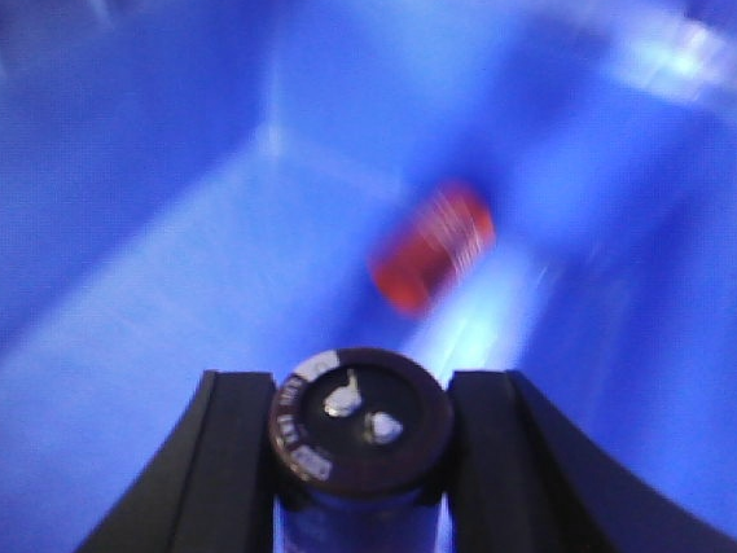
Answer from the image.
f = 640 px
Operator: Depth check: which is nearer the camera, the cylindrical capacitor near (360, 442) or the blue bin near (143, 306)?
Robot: The cylindrical capacitor.
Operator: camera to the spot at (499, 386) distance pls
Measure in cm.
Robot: About 10.7 cm.
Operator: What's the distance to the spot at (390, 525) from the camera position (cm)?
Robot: About 9.3 cm.
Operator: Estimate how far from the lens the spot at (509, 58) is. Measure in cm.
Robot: About 35.1 cm.
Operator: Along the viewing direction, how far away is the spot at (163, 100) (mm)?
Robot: About 369 mm.
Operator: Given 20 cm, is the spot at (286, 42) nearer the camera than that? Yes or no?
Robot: No.
